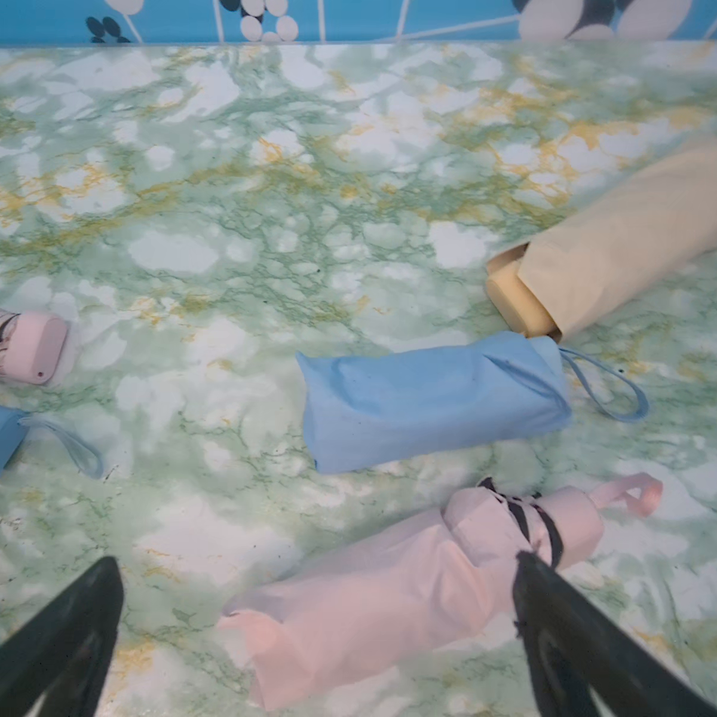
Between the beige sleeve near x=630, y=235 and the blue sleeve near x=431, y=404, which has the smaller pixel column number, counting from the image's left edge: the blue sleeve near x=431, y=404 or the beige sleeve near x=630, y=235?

the blue sleeve

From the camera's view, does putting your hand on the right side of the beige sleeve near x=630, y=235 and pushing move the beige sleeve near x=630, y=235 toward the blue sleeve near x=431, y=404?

yes

